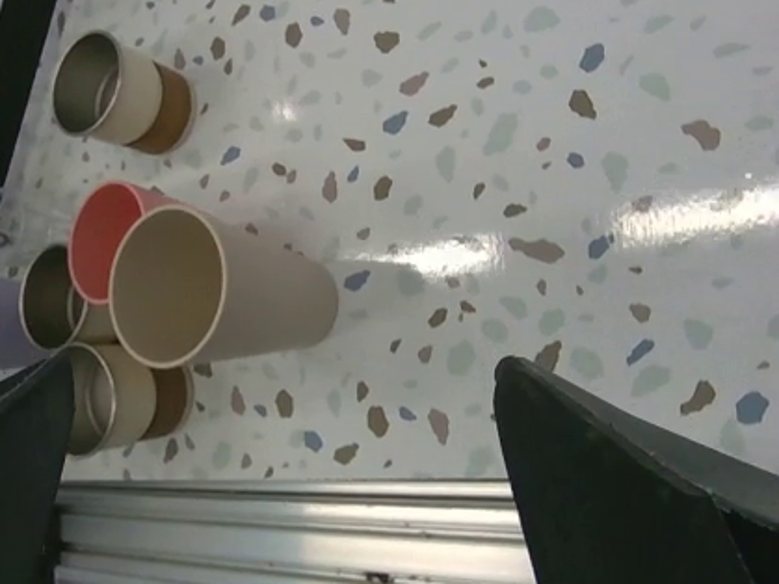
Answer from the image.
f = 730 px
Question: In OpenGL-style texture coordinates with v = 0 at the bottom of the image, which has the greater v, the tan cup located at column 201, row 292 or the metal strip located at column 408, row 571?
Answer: the tan cup

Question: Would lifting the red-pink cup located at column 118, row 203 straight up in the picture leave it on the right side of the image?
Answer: no

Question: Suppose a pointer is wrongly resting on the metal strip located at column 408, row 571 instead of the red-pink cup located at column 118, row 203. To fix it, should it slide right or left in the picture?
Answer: left

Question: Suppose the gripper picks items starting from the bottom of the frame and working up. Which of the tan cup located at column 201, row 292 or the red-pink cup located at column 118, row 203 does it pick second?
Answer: the red-pink cup

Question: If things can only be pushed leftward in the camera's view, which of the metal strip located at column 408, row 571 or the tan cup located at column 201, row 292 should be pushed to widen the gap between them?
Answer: the tan cup

